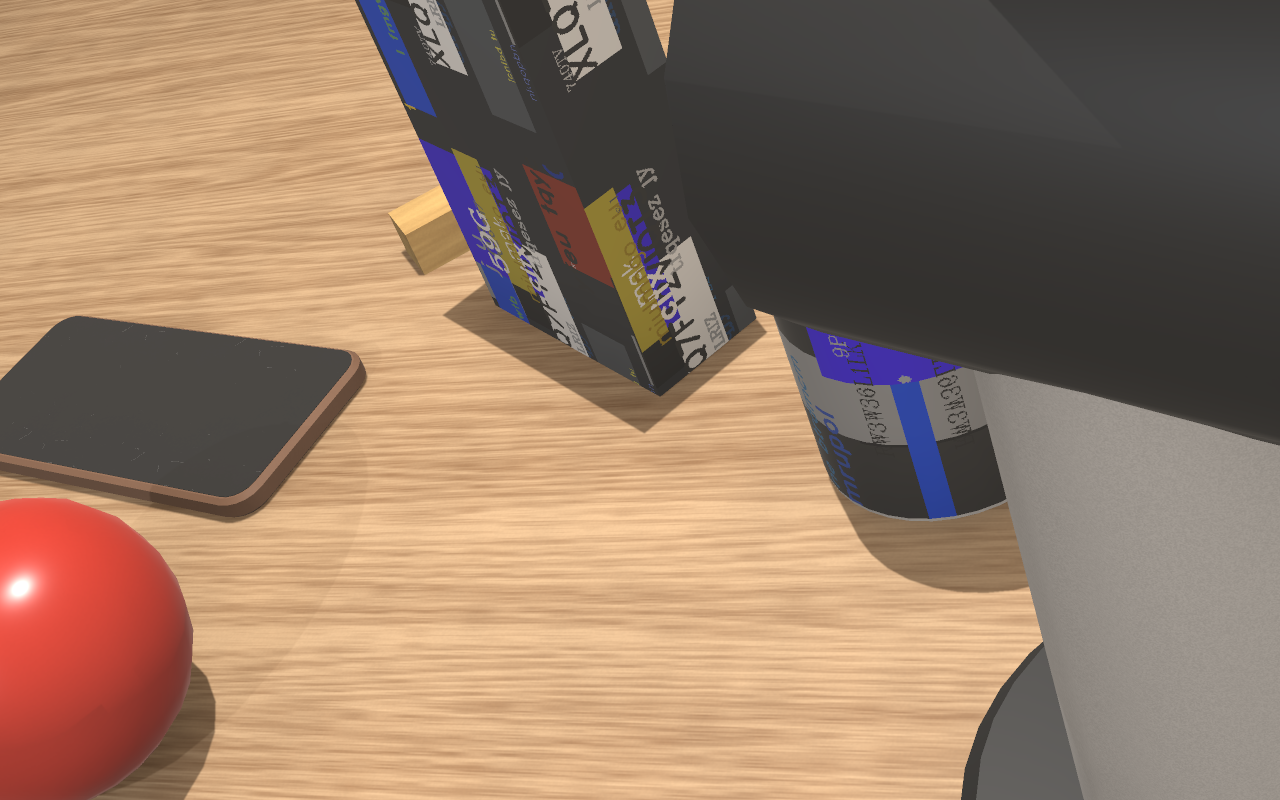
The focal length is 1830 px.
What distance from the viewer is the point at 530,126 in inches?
18.81

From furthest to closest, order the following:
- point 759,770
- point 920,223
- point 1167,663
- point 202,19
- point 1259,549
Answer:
point 202,19
point 759,770
point 1167,663
point 1259,549
point 920,223

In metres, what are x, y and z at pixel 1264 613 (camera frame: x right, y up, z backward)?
(0.087, -0.030, -0.256)

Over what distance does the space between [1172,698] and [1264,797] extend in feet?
0.081

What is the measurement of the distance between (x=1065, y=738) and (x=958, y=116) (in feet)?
0.595

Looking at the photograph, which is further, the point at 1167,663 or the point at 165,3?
the point at 165,3

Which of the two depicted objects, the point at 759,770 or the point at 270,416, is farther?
the point at 270,416

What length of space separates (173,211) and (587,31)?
0.955 ft

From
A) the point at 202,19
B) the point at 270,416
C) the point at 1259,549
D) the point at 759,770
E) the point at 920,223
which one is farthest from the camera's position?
the point at 202,19

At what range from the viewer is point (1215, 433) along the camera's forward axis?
0.234 m

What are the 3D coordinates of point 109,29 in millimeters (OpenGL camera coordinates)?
(-248, 173, -856)

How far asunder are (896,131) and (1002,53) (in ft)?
0.055

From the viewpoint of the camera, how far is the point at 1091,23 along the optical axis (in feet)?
0.650

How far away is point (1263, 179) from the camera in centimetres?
18.7

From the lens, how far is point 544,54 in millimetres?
459

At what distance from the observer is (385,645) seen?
486 millimetres

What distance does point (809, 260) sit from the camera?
0.784ft

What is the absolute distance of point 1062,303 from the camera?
0.213 m

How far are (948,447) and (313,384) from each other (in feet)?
0.732

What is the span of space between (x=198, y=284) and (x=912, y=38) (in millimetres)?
482

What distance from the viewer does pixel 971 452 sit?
17.21 inches

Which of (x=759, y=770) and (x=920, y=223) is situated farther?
(x=759, y=770)

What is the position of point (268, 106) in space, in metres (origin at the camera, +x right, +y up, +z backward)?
(-0.151, 0.119, -0.745)
